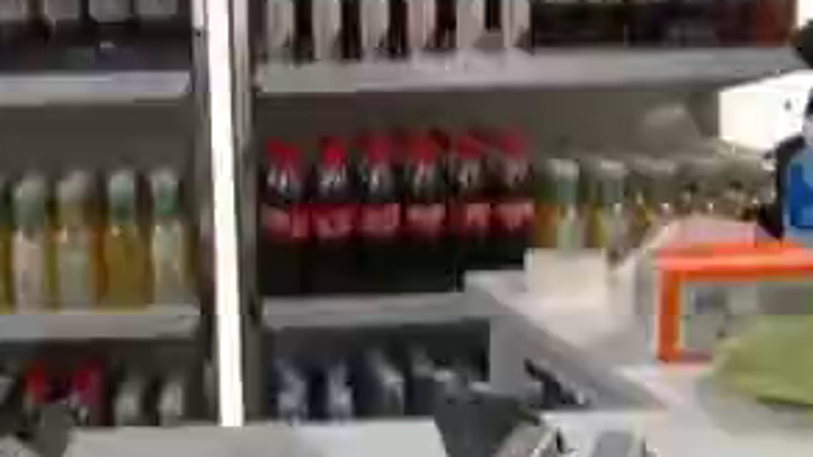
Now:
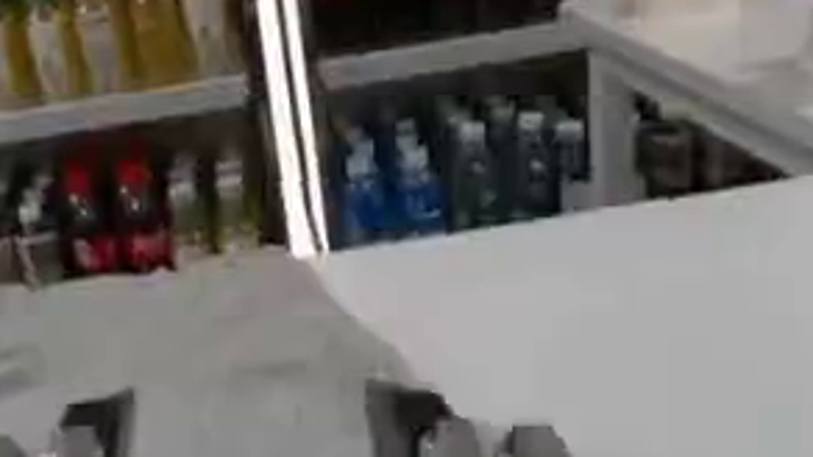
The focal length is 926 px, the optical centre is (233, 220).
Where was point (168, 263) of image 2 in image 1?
out of view
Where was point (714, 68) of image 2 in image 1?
[564, 333]
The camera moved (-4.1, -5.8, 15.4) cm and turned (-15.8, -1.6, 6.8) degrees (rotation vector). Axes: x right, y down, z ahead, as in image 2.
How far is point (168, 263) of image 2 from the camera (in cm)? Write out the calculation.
Same point in image 1: out of view, so can't triangulate
Estimated depth ≈ 132.7 cm
